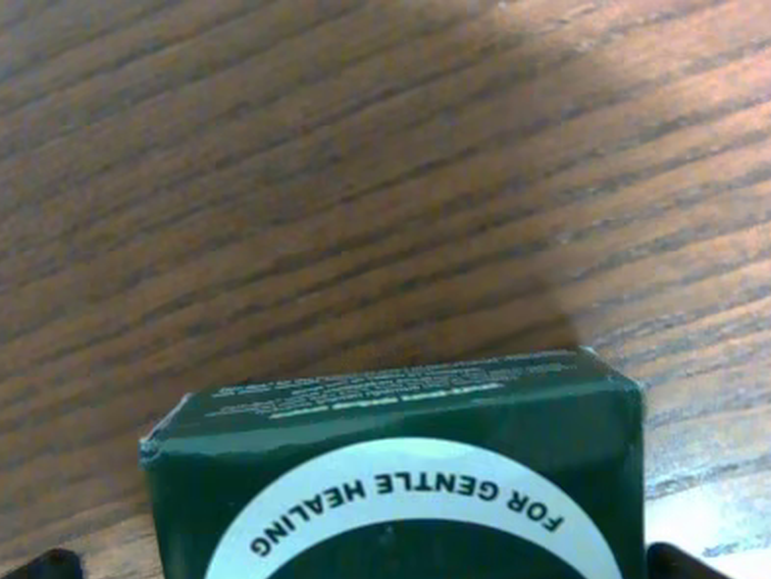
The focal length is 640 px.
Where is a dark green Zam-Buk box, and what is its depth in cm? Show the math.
Pixel: (401, 507)
Edges: (160, 542), (642, 526)
Apparent size = √((642 − 160)² + (542 − 526)²) = 482 px
Real size ≈ 5.8 cm
Distance = focal length × real size ÷ apparent size = 640 × 5.8 ÷ 482 = 7.7 cm
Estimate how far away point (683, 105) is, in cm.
9.4
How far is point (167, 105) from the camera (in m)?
0.099
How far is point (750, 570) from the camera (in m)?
0.105
